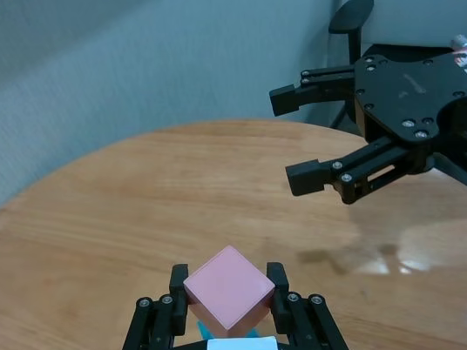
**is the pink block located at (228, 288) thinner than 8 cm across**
Yes

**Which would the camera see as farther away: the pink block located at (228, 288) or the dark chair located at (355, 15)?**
dark chair

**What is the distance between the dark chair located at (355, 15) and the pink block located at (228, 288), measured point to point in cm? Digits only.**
107.4

